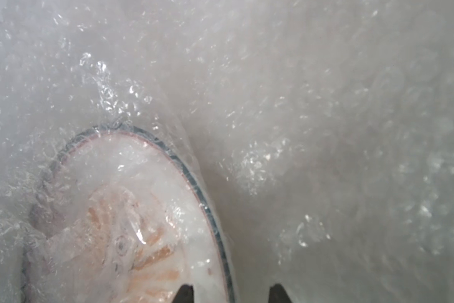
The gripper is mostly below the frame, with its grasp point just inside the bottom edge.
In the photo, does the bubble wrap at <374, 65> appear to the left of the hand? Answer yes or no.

no

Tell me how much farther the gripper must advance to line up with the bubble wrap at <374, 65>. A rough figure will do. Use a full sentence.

The fingertips would draw even with the bubble wrap at <374, 65> after a forward move of 4 cm.

